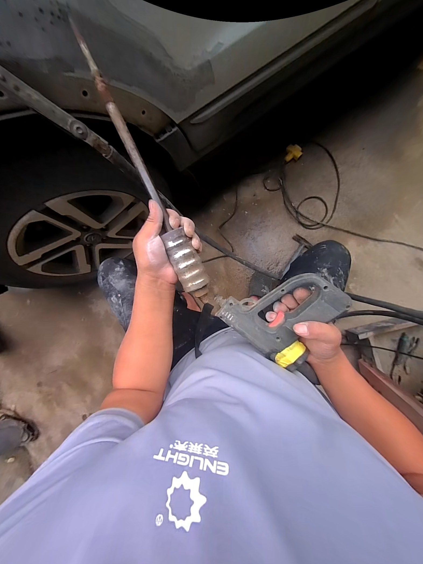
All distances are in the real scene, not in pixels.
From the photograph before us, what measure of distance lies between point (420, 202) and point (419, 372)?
2.585ft

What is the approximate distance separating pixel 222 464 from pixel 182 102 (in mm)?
648

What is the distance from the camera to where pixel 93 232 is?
0.679 m

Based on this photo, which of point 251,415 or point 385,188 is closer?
point 251,415

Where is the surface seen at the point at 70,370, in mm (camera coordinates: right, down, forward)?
(-728, 459, 991)

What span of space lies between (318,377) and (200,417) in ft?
0.771

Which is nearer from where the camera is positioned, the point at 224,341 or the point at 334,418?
the point at 334,418

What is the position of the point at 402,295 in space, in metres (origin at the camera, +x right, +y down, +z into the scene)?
(0.905, 0.064, 0.906)

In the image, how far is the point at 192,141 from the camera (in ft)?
1.870

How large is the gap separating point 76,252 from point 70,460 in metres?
0.689

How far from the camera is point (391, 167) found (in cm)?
97.9

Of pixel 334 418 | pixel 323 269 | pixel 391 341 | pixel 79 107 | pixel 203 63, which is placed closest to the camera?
pixel 334 418

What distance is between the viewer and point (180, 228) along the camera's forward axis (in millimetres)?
299

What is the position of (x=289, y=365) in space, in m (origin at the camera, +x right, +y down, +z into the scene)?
(0.133, 0.142, 0.327)

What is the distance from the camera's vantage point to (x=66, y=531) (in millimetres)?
138

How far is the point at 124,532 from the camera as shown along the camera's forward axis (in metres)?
0.139

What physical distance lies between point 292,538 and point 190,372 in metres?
0.233

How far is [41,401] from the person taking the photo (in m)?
0.991

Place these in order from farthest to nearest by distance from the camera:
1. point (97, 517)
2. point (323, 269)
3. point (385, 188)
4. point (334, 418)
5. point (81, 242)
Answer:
point (385, 188), point (81, 242), point (323, 269), point (334, 418), point (97, 517)

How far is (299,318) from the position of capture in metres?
0.305

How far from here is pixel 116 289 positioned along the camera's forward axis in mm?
510

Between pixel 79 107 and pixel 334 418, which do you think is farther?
pixel 79 107

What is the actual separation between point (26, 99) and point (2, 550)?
0.474m
